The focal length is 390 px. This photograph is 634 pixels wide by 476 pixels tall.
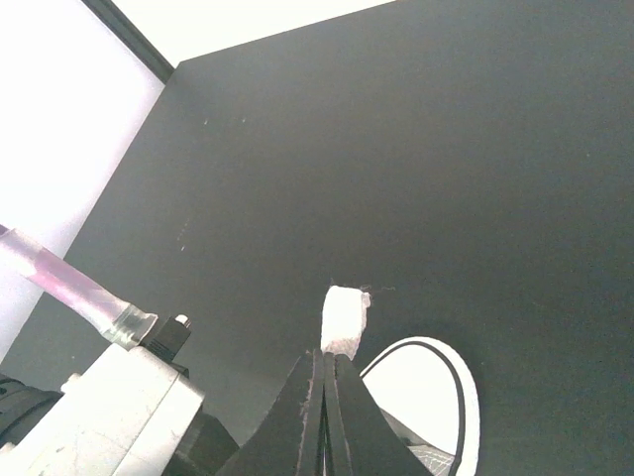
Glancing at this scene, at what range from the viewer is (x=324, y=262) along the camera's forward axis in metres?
0.37

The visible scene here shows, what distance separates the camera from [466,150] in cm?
35.4

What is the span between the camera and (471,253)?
0.31m

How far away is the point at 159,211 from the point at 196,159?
3.67 inches

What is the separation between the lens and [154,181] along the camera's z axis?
59.6cm

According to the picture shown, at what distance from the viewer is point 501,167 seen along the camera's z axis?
12.97 inches

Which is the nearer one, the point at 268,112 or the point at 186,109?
the point at 268,112

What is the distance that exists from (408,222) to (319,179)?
0.12 meters

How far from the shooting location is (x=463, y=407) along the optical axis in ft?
0.76

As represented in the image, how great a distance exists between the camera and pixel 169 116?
679 millimetres

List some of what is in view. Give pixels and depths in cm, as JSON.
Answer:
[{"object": "white toe cap", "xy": [425, 387], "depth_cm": 24.0}]

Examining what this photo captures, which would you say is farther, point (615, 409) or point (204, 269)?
point (204, 269)

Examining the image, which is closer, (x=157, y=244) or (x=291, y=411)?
(x=291, y=411)

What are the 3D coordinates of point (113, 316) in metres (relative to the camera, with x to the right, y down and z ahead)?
(-0.095, 0.037, 0.184)

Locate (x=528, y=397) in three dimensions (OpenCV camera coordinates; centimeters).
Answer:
(13.8, 10.1, 24.5)

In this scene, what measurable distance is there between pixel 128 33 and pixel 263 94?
1.238 ft

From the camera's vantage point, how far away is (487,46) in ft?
1.31

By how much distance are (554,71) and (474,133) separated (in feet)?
0.29
